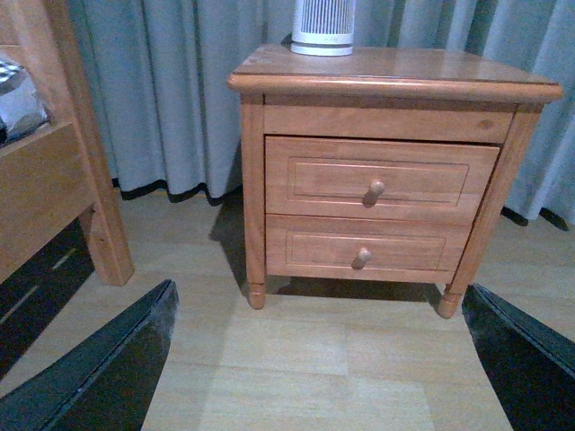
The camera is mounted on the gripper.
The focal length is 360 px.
Which of these is closer to the viewer: the drawer at (315, 175) or the point at (508, 42)?
The drawer at (315, 175).
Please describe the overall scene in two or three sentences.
A brown wooden cabinet with round knobs stands on a pale floor in front of blue-grey curtains, with a white cylindrical object on its top. Part of another piece of wooden furniture is visible on the left. Two dark gripper fingers extend into view from the lower left and lower right.
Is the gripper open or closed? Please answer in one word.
Open
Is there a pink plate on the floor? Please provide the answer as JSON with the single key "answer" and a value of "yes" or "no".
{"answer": "no"}
